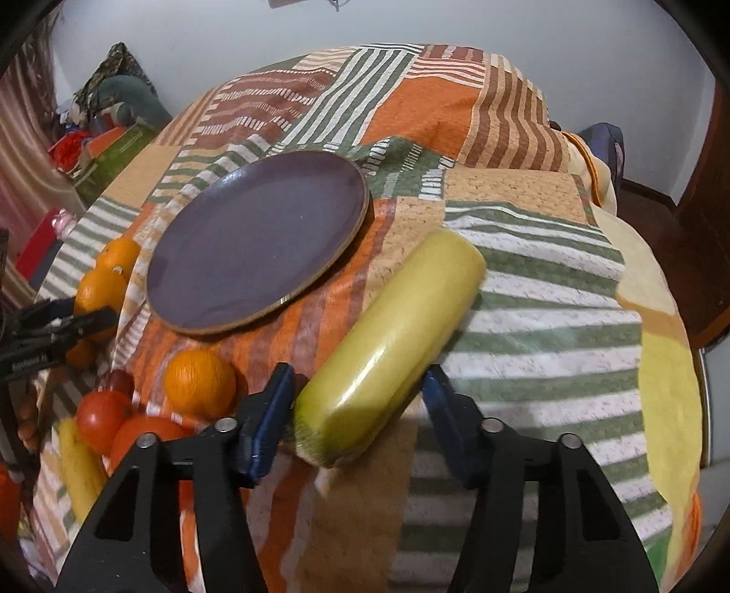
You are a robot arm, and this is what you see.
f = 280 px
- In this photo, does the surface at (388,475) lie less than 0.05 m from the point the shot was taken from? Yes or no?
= No
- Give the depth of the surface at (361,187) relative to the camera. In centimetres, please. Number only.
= 18.6
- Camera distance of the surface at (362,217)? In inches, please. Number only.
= 6.6
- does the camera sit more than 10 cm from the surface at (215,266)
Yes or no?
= Yes
